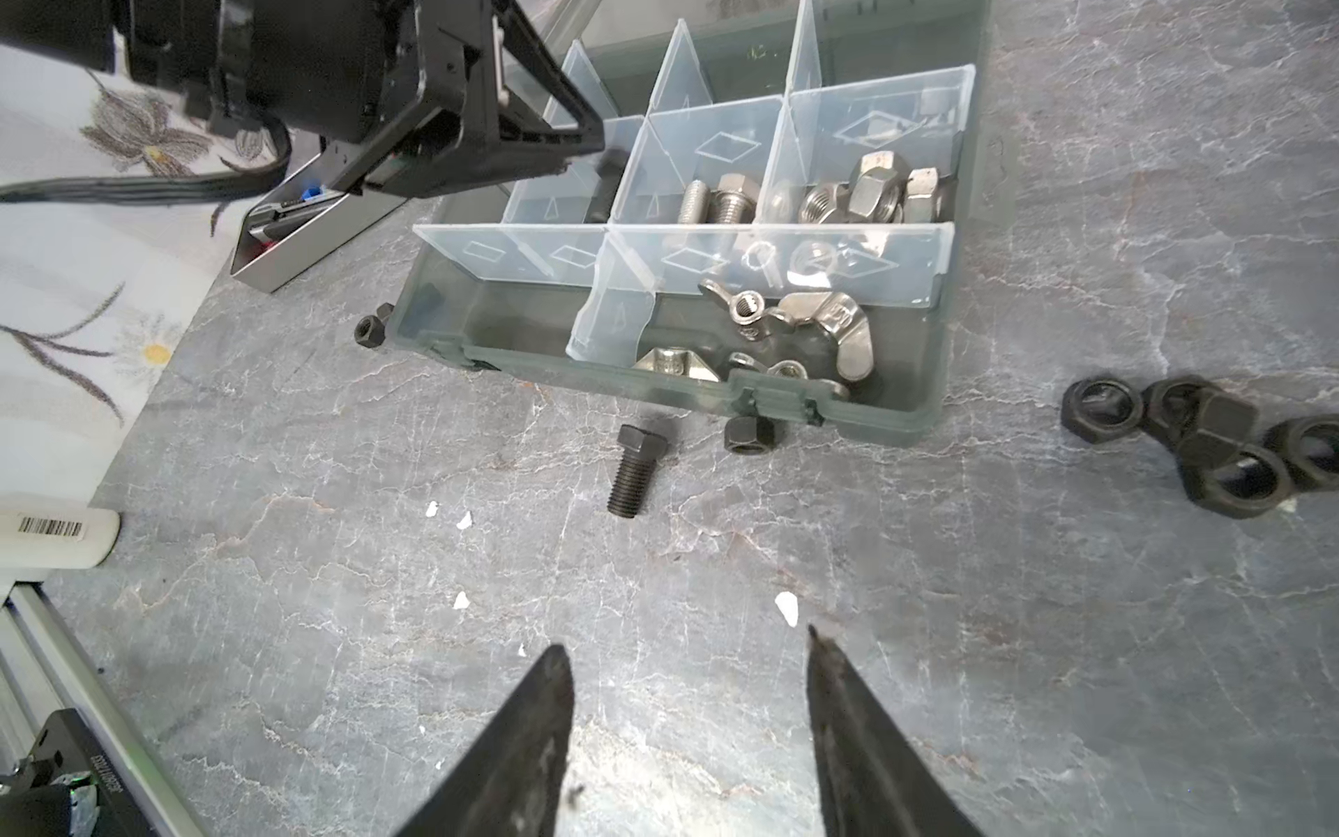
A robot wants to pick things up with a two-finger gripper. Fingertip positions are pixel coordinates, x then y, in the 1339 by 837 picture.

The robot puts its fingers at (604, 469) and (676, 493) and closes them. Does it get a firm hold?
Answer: Yes

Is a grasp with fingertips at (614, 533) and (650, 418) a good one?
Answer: No

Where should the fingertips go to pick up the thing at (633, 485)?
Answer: [[609, 463], [670, 492]]

